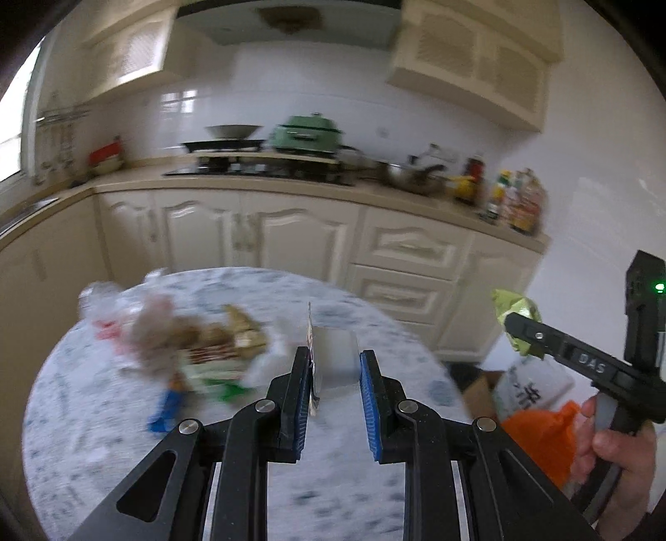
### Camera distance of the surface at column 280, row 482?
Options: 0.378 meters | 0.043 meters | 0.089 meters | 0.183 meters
0.183 meters

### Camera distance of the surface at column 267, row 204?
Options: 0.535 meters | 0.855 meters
0.855 meters

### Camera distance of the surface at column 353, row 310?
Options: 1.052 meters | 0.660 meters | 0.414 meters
0.414 meters

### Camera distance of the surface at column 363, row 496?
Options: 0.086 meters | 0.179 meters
0.179 meters

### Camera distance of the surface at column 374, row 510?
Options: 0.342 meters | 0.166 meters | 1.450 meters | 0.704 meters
0.166 meters

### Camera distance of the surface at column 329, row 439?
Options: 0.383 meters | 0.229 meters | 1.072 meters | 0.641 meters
0.229 meters

